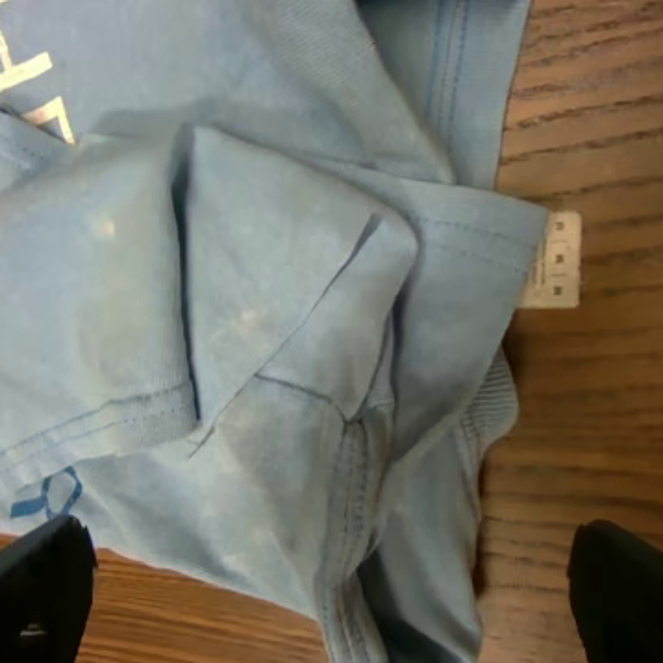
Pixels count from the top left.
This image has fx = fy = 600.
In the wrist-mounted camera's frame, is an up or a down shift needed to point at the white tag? Up.
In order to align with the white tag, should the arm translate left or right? Right.
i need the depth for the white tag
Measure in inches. ~6.5 inches.
